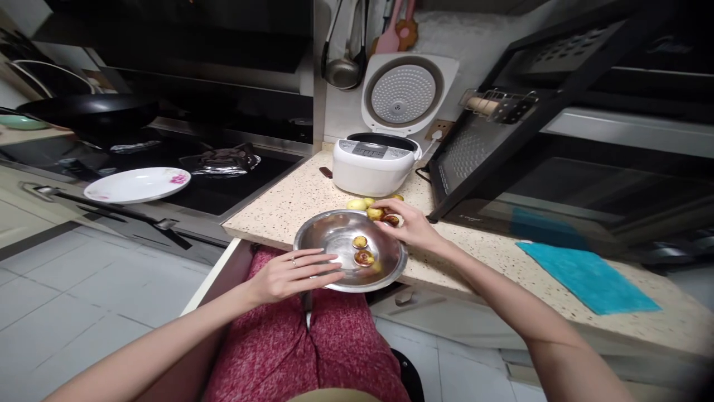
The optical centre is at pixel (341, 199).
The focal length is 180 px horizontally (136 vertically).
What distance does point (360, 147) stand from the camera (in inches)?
16.56

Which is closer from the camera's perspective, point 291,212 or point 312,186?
point 291,212

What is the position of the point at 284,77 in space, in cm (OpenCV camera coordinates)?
(-17.9, -50.8, 54.7)

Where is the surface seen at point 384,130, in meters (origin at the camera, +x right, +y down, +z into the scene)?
(0.148, -0.316, 0.599)

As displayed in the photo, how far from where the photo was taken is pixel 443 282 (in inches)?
12.86

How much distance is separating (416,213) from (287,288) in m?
0.241

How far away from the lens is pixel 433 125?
0.619 metres

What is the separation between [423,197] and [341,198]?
270mm

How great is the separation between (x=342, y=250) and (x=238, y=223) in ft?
0.808

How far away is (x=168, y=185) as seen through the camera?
1.541 ft

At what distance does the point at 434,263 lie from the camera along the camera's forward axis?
35.9 cm

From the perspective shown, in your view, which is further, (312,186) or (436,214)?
(312,186)

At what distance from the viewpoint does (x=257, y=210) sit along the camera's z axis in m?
0.436

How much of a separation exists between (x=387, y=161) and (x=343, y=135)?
43.3 cm

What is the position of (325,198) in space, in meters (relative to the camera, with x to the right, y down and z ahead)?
(-0.047, -0.006, 0.505)

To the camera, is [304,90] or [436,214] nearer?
[436,214]

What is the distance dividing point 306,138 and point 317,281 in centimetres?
90.1

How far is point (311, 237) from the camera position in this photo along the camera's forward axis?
33.1 cm

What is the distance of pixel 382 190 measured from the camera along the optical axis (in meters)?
0.495

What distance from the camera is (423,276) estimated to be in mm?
332

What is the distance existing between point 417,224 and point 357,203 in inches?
6.85
